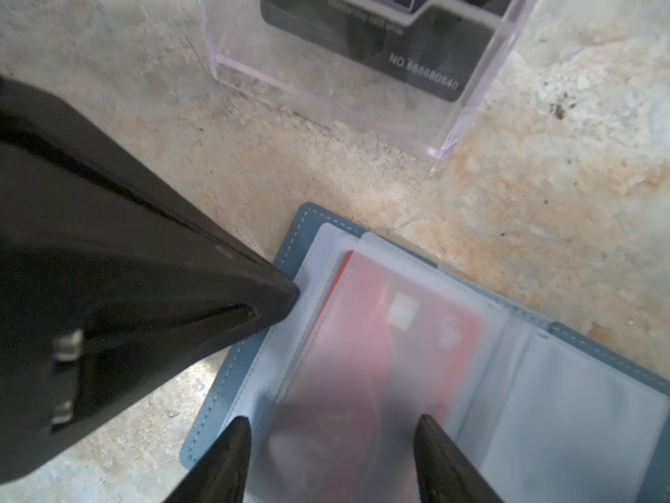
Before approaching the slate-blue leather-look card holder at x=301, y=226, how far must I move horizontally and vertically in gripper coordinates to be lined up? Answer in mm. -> 9 mm to the left, 51 mm up
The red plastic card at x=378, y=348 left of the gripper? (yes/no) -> no
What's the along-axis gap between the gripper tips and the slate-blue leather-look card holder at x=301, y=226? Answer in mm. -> 46 mm
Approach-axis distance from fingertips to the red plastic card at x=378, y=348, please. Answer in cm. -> 1.5 cm
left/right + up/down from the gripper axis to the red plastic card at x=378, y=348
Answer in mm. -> 19 mm to the right, 21 mm up
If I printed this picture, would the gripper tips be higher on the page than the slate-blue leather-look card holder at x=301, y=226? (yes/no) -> no
